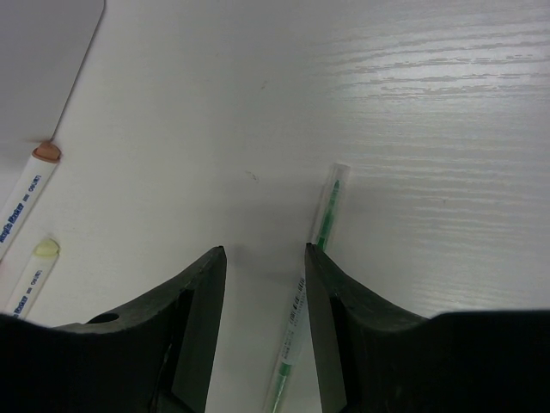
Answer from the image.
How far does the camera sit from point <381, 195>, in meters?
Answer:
0.154 m
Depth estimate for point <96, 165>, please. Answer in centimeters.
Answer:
18.9 cm
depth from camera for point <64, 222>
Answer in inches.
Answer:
7.9 in
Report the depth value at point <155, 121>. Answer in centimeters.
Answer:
17.6 cm
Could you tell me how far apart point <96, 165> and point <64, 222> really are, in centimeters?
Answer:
4.3 cm
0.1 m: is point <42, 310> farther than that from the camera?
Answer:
yes
